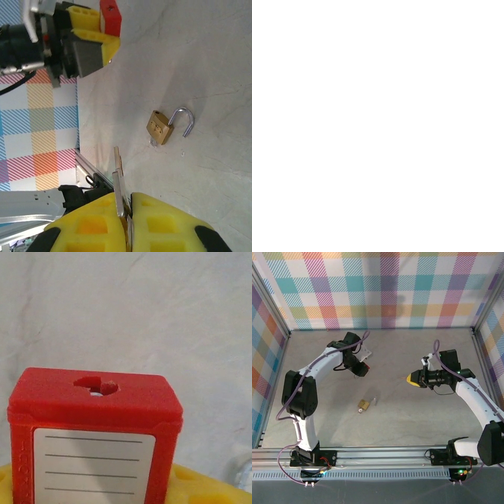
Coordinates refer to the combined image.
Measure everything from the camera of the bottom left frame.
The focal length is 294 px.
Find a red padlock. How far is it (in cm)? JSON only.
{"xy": [93, 452], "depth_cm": 6.4}
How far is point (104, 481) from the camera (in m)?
0.067
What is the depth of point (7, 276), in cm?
17.1
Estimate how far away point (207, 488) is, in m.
0.074
